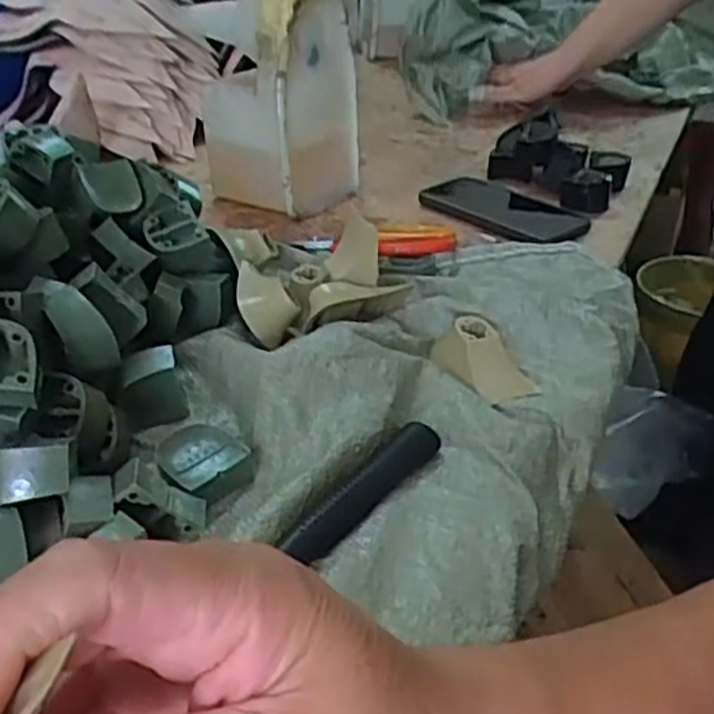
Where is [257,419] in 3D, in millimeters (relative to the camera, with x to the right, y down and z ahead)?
(-59, 37, 474)

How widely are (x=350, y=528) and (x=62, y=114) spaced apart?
60.5 cm

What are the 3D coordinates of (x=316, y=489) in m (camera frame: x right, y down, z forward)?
(-0.021, 0.070, 0.425)

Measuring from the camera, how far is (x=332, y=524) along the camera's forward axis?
1.351 feet

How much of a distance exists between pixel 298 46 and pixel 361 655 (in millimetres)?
675

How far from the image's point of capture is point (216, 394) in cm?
51.7

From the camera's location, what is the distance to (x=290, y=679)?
0.169 m

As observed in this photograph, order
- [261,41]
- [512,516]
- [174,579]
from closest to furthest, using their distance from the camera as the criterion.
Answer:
[174,579] → [512,516] → [261,41]

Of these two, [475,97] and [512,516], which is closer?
[512,516]

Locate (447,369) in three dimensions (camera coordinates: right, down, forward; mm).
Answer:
(61, 8, 548)

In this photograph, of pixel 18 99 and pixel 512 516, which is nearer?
pixel 512 516

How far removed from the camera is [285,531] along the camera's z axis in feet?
1.328

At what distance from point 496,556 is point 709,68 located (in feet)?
3.831

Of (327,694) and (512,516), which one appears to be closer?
(327,694)

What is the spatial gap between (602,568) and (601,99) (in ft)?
2.184

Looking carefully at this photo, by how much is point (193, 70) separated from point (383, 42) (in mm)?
469

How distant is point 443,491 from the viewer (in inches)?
17.56

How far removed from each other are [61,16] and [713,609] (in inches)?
35.46

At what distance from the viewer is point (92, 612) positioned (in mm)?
143

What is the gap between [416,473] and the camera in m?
0.462

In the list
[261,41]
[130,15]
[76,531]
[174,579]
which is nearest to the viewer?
[174,579]

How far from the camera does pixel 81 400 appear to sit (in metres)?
0.423

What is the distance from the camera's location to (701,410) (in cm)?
116.9
